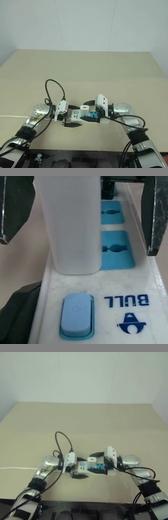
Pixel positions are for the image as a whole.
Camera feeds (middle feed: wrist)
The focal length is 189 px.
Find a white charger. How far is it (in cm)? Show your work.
Position in the image: (69, 215)
Endpoints: (44, 216), (100, 216)
Apparent span = 100 - 44 = 56 px
Actual span ≈ 2.1 cm
Distance from the camera = focal length · actual span / apparent span = 189 · 2.1 / 56 = 7.1 cm
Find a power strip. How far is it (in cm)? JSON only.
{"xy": [131, 302], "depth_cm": 7.7}
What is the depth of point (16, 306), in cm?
7.1
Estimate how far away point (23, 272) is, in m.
0.14
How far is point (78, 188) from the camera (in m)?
0.06
